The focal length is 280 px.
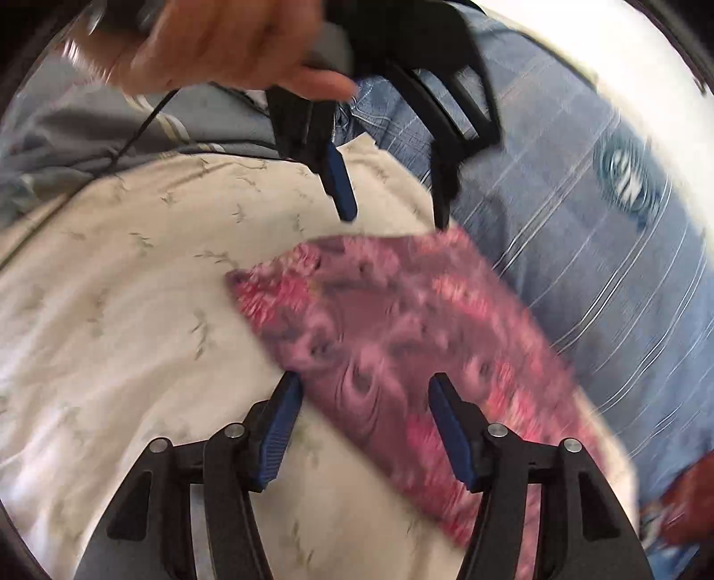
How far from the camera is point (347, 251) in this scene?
17.2cm

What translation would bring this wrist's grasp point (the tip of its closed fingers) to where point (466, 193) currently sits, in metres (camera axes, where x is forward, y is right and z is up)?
(0.181, 0.134, 0.176)

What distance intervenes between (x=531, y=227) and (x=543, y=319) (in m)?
0.120

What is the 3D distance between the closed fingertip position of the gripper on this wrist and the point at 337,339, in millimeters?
23

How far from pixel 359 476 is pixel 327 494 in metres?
0.017

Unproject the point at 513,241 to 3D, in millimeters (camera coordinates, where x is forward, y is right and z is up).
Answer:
(302, 194, 78)

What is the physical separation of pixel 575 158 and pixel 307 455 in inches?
17.52

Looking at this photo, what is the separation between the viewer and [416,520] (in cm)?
9.5

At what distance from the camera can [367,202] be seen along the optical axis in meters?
0.256

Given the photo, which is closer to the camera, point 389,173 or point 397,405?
point 397,405

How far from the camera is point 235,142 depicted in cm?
19.5

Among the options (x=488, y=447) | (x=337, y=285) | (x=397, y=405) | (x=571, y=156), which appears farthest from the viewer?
(x=571, y=156)

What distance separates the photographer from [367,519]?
0.288ft

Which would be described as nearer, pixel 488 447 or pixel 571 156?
pixel 488 447

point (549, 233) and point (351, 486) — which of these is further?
point (549, 233)

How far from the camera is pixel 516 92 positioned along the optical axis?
0.854 feet

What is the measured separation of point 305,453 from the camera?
3.78 inches

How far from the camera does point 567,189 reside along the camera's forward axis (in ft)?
0.878

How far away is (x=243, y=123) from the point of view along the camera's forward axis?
7.89 inches

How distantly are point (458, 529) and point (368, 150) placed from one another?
15.34 inches

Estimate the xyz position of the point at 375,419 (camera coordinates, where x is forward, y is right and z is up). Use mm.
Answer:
(115, 7, -52)

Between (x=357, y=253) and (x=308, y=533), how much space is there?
0.155 metres

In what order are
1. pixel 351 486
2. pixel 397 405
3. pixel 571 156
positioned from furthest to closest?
pixel 571 156
pixel 397 405
pixel 351 486

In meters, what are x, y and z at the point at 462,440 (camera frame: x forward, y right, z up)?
(0.076, 0.033, -0.044)

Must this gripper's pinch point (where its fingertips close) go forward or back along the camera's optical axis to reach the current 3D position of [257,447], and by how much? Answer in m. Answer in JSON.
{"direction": "back", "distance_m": 0.061}

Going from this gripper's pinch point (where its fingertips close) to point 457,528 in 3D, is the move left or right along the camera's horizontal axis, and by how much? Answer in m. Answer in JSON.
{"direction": "right", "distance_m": 0.045}
